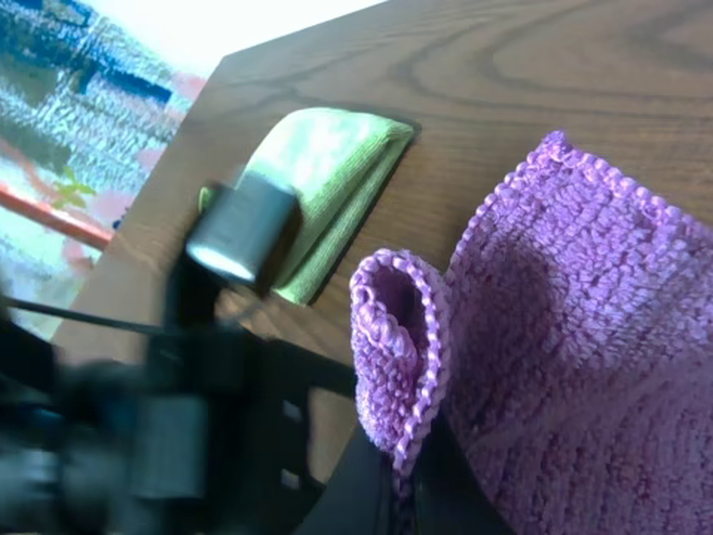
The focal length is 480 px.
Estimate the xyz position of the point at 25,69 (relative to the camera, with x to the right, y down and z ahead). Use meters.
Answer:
(-0.539, -0.325, 0.823)

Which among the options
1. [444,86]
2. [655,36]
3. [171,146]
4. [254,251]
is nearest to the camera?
[254,251]

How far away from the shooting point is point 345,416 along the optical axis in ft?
0.90

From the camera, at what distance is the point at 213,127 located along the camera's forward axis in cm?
66.7

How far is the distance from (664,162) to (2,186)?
98.9cm

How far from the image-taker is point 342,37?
0.51 metres

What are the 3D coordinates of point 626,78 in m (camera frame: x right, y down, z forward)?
(0.142, -0.100, 0.241)

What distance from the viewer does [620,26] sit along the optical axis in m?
0.26

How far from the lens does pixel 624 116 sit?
0.23 meters

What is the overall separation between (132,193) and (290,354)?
0.94 metres

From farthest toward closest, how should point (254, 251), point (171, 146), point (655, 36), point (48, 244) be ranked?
point (48, 244) > point (171, 146) > point (655, 36) > point (254, 251)

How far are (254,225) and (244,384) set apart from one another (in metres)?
0.06

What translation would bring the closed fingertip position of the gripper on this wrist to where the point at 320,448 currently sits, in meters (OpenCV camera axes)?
(-0.027, 0.068, 0.182)

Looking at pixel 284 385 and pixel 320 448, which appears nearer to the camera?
pixel 284 385

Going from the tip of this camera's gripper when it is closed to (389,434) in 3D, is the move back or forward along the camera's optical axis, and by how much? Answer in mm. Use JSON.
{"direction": "back", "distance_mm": 19}

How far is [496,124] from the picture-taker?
0.29 metres

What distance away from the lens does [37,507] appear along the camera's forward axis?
0.15m

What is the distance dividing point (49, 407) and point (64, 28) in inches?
35.26

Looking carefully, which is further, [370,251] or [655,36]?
[370,251]

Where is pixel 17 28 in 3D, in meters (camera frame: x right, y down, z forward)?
(-0.537, -0.379, 0.801)

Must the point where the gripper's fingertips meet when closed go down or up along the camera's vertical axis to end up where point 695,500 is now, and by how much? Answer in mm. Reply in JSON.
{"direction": "down", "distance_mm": 27}

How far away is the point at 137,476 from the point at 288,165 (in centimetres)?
28.7

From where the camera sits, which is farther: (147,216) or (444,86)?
(147,216)

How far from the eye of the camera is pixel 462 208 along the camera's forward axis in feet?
0.92

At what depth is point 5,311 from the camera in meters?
0.17

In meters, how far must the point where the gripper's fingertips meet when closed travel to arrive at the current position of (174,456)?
0.07

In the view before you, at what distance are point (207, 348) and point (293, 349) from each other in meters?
0.03
